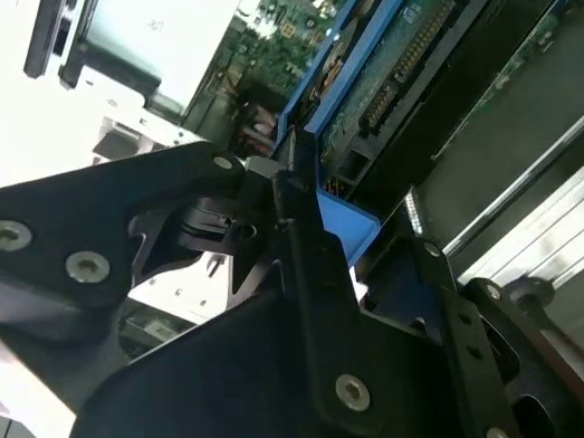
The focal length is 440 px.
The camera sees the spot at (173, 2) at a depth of 27.0 centimeters.
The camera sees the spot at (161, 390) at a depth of 6.4 centimeters.
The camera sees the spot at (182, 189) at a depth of 9.9 centimeters.
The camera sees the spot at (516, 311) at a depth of 11.6 centimeters.
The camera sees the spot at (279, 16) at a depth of 40.2 centimeters.
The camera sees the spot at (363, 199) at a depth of 13.5 centimeters.
